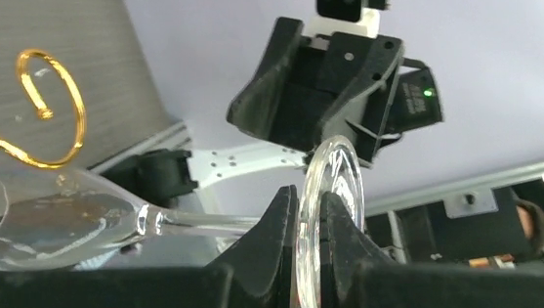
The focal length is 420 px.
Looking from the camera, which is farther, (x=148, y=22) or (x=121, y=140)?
(x=148, y=22)

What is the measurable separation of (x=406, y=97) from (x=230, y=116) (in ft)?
0.61

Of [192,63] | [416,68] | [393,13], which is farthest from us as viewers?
[192,63]

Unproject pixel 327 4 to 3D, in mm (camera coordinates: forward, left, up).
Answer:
(349, -47, 126)

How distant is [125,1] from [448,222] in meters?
0.94

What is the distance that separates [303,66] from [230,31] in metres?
0.57

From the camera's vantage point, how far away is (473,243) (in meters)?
1.09

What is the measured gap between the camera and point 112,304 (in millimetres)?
34

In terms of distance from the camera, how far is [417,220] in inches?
43.29

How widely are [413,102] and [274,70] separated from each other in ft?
0.48

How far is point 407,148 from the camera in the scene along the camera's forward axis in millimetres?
883

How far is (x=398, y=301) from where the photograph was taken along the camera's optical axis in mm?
34

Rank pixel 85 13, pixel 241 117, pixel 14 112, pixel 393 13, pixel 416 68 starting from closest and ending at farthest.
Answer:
pixel 241 117 → pixel 416 68 → pixel 14 112 → pixel 85 13 → pixel 393 13

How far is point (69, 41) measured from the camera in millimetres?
696

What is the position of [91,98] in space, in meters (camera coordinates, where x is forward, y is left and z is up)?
(0.713, 0.292, 0.091)

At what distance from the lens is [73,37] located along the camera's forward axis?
708 millimetres

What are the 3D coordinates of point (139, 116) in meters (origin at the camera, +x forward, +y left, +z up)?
(0.820, 0.248, 0.071)

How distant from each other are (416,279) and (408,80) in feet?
1.22

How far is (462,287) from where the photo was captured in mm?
32

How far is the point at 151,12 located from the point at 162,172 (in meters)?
0.43

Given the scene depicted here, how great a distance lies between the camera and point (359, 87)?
27.9cm

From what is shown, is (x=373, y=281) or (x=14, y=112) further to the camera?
(x=14, y=112)

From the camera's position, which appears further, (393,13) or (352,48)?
(393,13)
